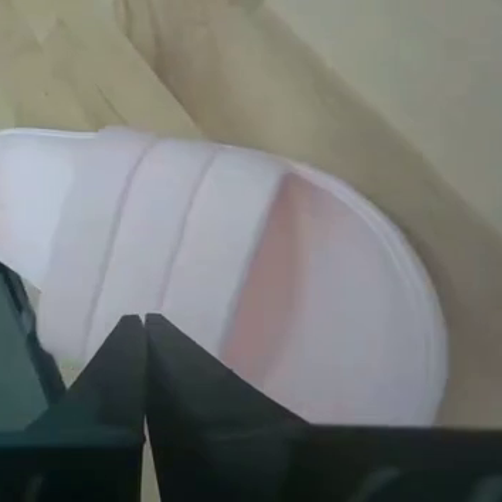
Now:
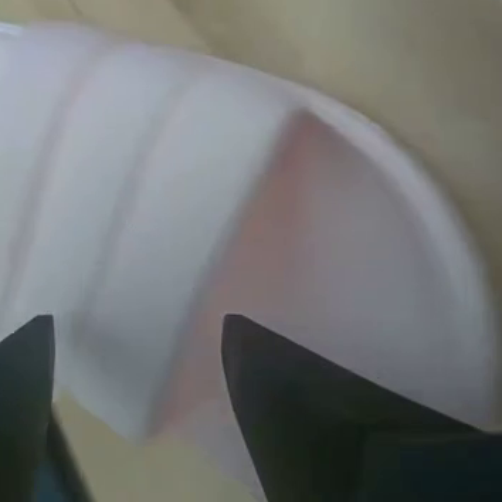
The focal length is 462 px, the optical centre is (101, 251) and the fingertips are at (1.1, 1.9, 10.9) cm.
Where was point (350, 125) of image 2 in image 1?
[324, 180]
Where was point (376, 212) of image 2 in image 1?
[350, 246]
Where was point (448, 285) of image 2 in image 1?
[402, 295]
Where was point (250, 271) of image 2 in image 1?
[261, 294]
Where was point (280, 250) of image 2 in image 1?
[283, 277]
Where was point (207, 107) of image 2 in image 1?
[228, 179]
